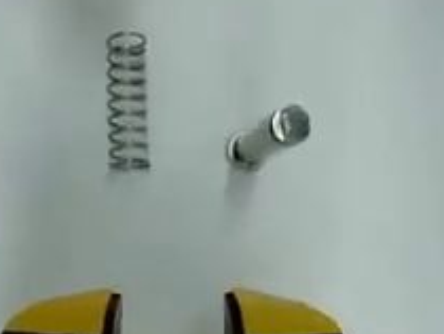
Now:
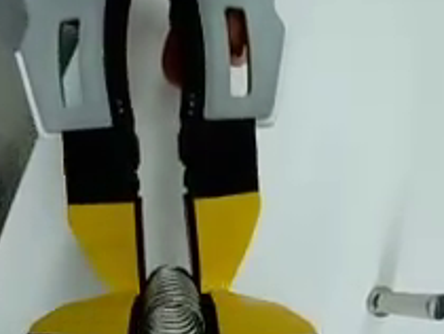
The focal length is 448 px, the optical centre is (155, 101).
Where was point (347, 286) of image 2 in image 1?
[199, 125]
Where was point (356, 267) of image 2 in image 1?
[207, 100]
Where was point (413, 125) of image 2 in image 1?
out of view
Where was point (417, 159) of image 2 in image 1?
out of view
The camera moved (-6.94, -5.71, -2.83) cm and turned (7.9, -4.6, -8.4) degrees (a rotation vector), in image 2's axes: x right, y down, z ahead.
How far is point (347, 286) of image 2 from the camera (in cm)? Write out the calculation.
Match in image 1: (199, 125)
Lens distortion: too large to triangulate
Estimated depth: about 19.8 cm
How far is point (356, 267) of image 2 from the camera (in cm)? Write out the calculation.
Match in image 1: (207, 100)
Lens distortion: too large to triangulate
Estimated depth: about 20.1 cm
